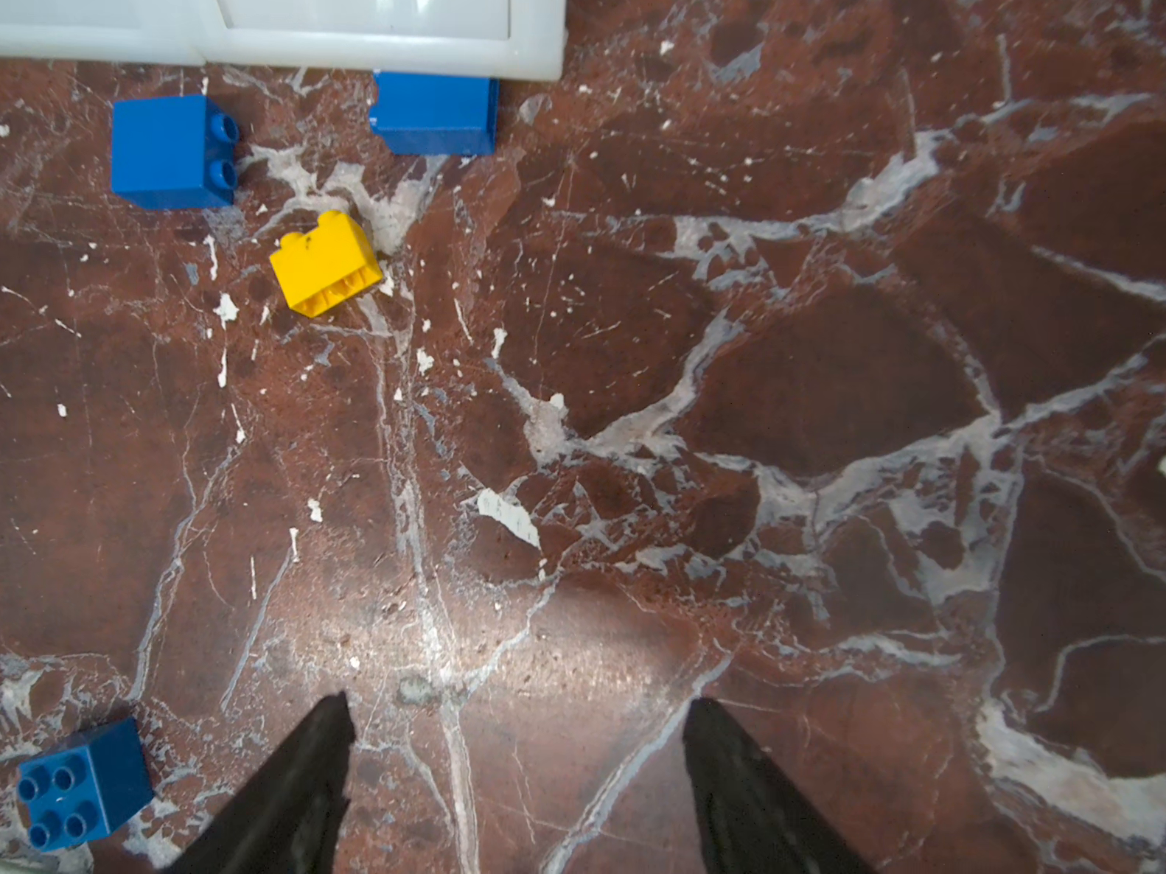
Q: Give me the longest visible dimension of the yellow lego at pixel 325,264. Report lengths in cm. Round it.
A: approx. 3 centimetres
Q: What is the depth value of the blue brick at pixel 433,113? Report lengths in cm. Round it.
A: approx. 17 centimetres
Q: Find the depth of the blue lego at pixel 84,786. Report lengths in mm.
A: approx. 182 millimetres
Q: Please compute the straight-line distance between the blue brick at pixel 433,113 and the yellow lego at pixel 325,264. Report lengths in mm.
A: approx. 60 millimetres
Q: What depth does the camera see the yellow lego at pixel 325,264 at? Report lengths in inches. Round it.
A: approx. 7 inches
